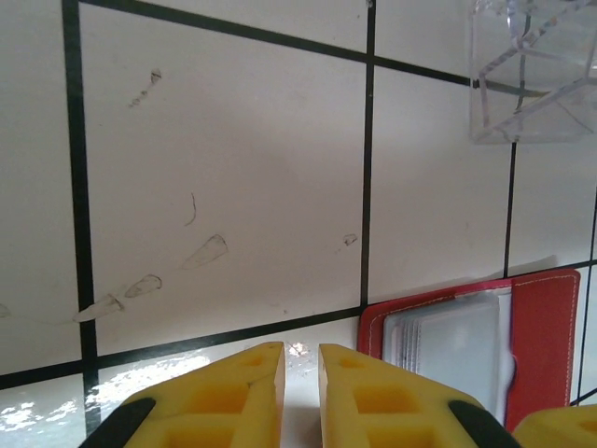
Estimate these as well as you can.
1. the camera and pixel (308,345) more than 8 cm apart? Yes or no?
yes
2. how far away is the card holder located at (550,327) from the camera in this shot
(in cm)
21.2
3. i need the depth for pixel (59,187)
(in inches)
3.8
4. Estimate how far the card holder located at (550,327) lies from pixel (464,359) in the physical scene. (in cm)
8.2
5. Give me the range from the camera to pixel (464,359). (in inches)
6.7
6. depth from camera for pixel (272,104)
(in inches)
4.9
